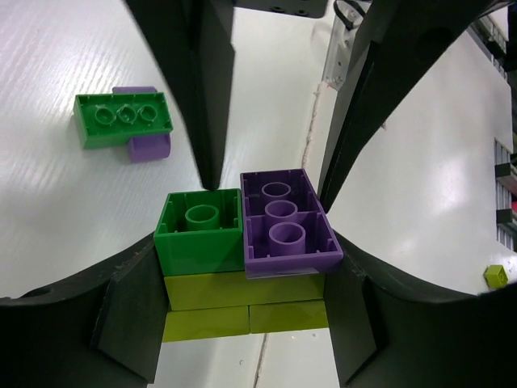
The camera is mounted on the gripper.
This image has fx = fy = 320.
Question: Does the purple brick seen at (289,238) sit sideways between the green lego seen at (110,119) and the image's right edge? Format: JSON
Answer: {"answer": "yes"}

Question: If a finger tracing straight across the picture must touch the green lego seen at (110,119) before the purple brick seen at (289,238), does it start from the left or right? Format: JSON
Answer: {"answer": "left"}

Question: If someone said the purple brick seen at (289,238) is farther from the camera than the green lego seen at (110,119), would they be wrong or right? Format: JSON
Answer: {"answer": "wrong"}

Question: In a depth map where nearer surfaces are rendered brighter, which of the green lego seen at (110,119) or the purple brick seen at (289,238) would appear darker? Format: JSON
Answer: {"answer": "the green lego"}

